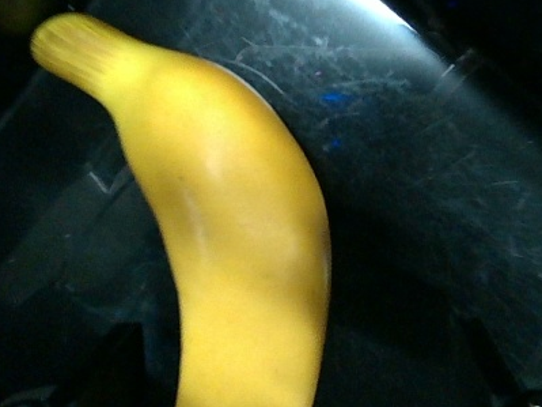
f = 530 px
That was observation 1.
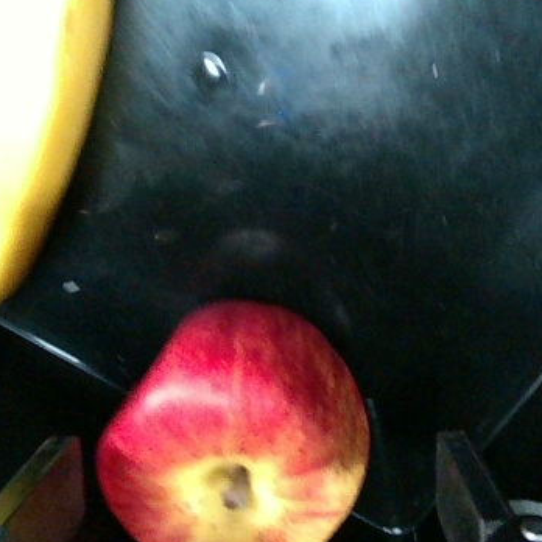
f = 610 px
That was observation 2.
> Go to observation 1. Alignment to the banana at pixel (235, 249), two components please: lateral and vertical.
Needs 1.1 cm left and 4.2 cm up to point at the banana at pixel (235, 249).
